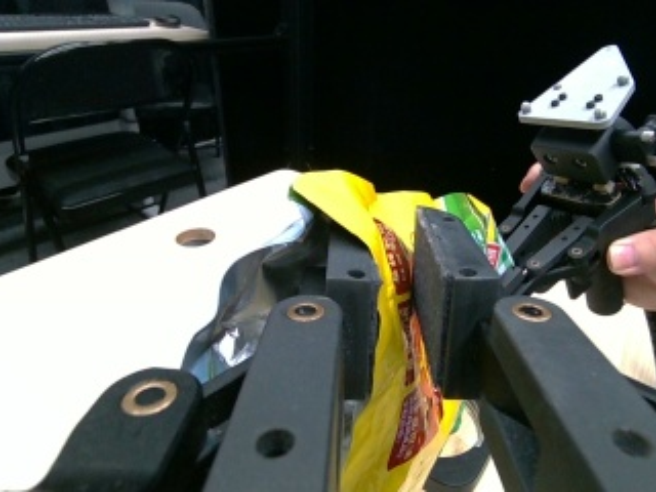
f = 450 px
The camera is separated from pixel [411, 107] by 1329 mm.
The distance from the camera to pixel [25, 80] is 1002 mm.
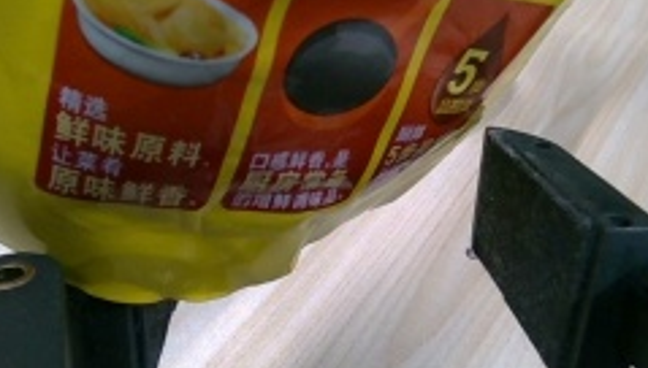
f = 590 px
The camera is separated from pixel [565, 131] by 257 mm.
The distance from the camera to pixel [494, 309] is 192 mm.
